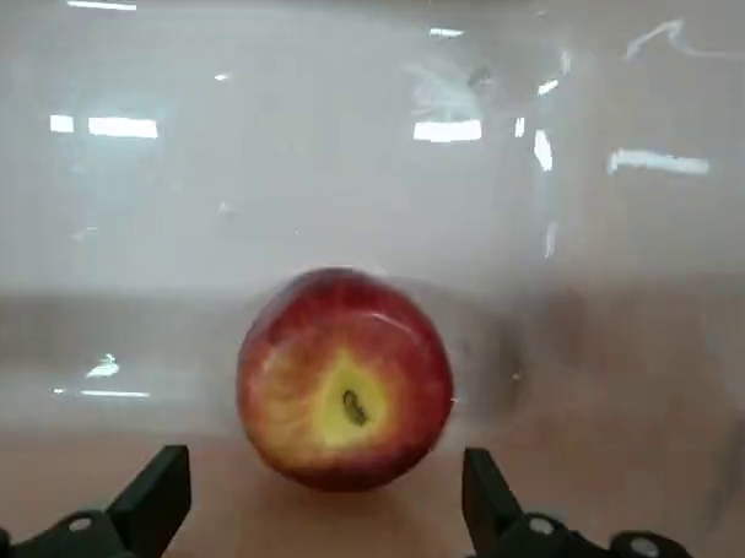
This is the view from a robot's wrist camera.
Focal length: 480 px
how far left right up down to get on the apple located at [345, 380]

0.006 m to the right, 0.030 m up.

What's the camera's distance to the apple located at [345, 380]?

0.138 m.

